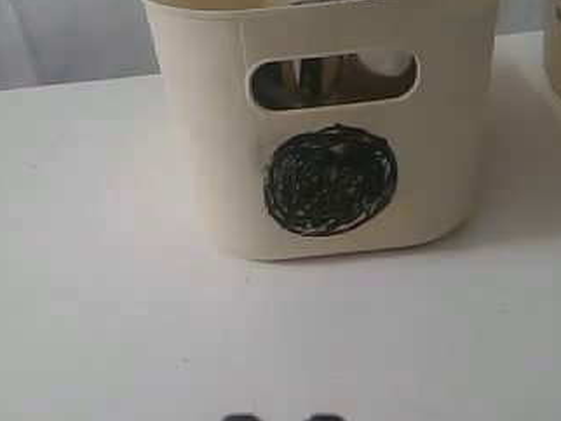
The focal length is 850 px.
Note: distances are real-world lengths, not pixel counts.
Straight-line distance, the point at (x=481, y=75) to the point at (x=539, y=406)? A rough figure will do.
15 cm
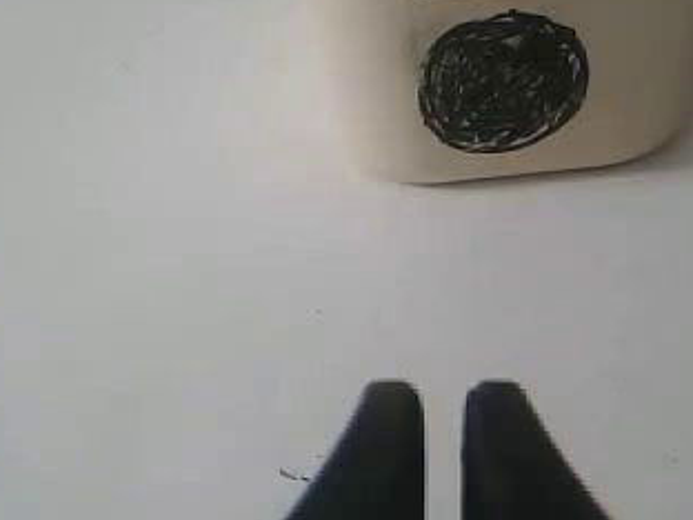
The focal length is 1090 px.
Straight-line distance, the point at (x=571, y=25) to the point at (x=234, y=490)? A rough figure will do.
20 cm
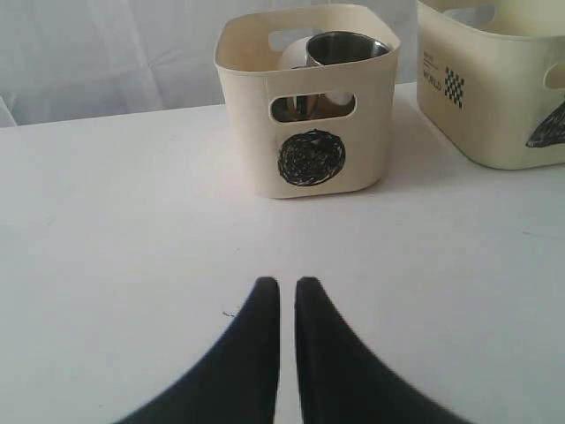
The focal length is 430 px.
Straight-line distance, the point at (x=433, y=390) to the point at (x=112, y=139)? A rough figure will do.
54 cm
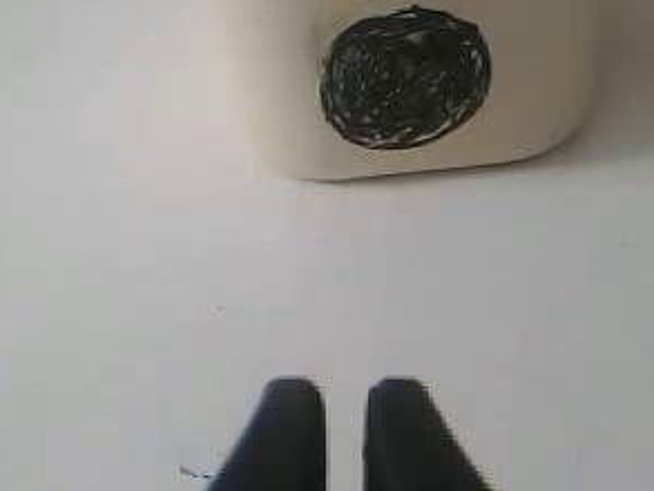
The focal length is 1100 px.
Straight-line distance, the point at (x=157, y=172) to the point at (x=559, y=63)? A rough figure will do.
19 cm
